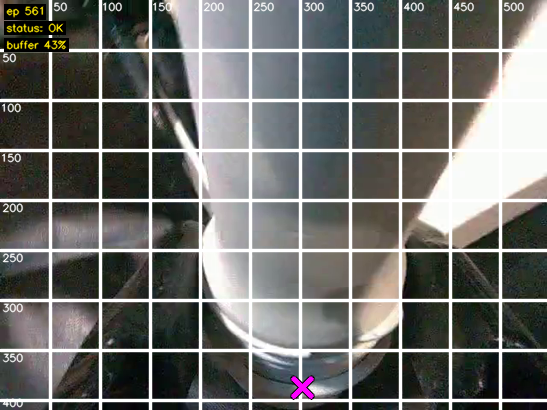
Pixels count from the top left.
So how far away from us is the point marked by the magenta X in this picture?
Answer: 9.3 cm.
